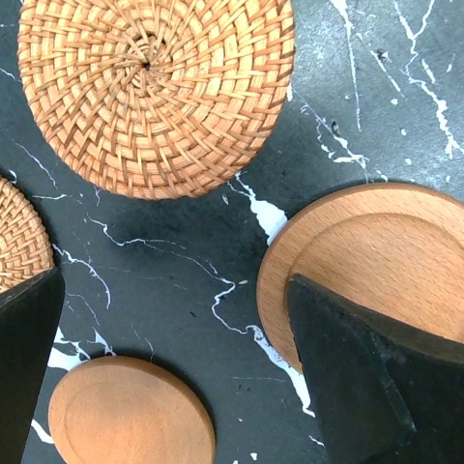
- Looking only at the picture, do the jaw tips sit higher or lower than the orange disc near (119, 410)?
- higher
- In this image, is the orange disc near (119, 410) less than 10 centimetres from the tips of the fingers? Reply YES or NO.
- YES
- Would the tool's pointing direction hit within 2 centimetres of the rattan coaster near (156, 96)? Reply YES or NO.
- NO
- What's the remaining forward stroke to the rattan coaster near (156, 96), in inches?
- 2.0 inches
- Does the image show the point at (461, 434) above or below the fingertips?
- below
